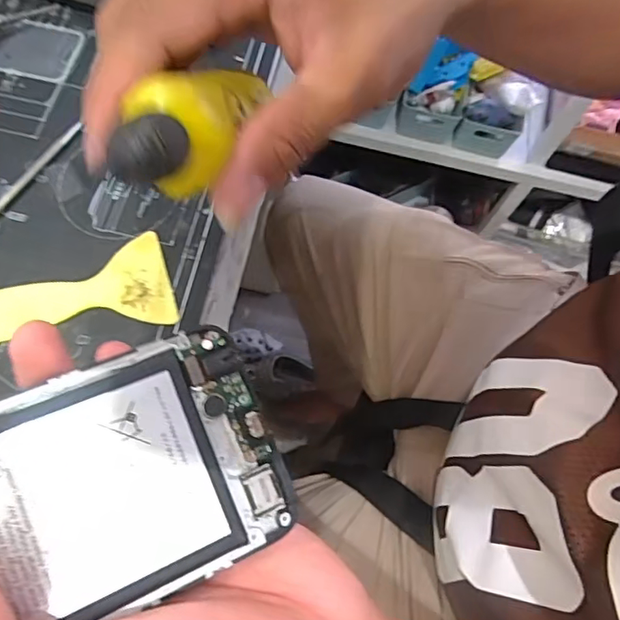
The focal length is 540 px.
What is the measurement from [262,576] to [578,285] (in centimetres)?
45.0

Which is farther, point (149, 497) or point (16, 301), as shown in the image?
point (16, 301)

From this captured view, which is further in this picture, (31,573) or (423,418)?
(423,418)

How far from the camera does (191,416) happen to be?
0.167m

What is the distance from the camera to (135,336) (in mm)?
272

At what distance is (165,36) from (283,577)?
6.72 inches

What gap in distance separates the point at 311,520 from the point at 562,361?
25.2cm

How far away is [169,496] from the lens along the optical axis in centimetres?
16.1

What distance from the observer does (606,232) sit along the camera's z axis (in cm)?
50.4

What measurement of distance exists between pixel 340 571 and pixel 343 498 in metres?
0.321

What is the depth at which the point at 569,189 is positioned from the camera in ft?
3.287

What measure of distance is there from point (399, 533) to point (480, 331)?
191mm

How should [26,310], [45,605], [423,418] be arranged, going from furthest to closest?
[423,418] > [26,310] > [45,605]

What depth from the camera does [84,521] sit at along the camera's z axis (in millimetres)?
152

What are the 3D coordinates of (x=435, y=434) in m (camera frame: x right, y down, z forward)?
(0.105, 0.105, 0.457)

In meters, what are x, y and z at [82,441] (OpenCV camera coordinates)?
(-0.068, 0.040, 0.155)

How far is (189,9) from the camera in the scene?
16.2 centimetres

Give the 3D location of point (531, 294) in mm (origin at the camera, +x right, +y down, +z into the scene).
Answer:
(201, -13, 505)

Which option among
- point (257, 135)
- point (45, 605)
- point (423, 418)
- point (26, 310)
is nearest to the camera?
point (45, 605)

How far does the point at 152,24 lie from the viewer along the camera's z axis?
0.159 meters

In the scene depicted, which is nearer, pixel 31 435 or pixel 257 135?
pixel 31 435

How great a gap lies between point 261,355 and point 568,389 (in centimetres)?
75.1

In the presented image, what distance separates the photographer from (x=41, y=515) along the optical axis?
0.148 meters
